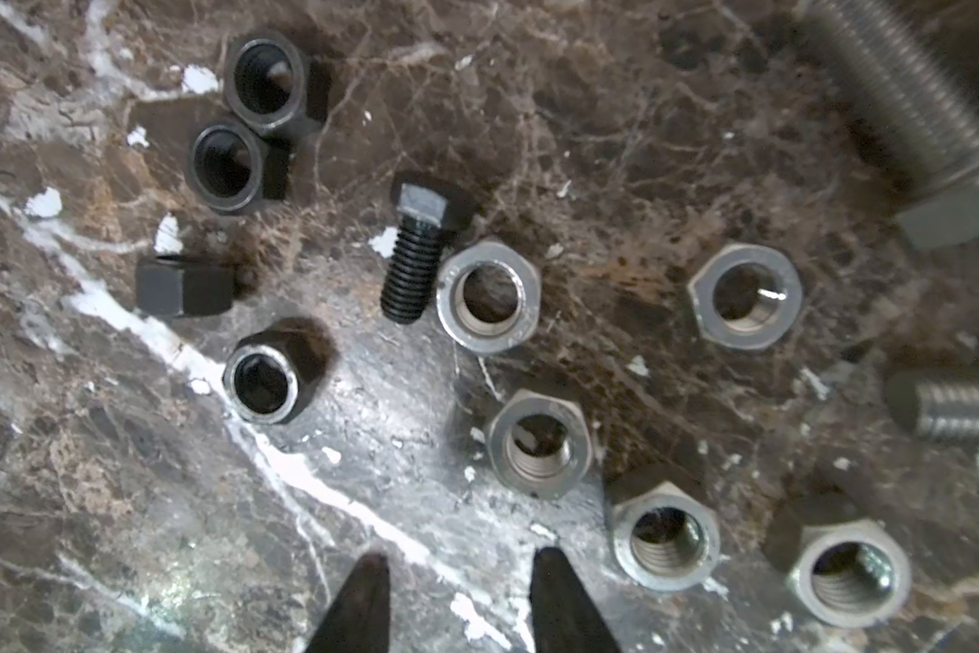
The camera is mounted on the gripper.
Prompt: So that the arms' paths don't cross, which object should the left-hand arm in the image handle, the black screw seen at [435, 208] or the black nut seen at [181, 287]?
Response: the black nut

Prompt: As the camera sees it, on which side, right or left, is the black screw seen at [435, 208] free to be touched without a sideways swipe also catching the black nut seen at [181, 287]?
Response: right

